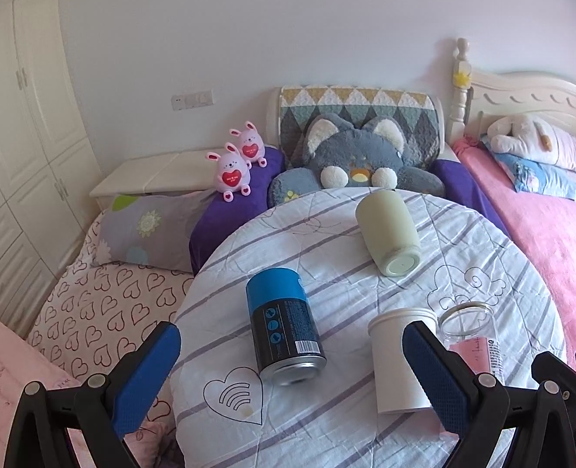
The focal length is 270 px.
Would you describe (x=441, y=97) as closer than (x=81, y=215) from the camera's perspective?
Yes

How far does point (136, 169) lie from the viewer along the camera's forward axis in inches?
55.86

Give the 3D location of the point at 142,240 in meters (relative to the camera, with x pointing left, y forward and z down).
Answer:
(0.605, 1.000, 0.022)

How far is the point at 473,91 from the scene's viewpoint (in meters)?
0.887

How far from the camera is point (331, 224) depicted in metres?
0.438

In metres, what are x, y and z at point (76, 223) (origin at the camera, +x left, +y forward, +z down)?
(1.518, 1.480, -0.098)

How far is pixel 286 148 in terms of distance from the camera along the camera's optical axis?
1.086 meters

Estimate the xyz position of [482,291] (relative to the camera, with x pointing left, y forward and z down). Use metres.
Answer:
(-0.277, 0.300, 0.078)

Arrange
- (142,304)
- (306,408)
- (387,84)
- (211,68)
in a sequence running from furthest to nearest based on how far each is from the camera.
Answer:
(211,68) → (387,84) → (142,304) → (306,408)

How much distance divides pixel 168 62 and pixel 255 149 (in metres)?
0.833

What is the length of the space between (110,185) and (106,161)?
512 millimetres

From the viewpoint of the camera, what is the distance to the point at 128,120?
1.379 metres

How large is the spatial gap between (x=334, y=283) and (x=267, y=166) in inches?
27.56

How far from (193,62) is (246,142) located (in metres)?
0.683

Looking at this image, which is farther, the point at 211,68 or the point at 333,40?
the point at 211,68

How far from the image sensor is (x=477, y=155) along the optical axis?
962 millimetres

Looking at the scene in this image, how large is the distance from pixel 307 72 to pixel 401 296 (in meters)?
1.127

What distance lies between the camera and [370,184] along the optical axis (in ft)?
3.035

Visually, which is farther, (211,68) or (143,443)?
(211,68)

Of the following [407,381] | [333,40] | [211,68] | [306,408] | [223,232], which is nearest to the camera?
[407,381]

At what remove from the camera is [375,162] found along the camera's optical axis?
909 millimetres

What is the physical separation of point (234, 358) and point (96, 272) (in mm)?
1129

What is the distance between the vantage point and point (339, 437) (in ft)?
0.645
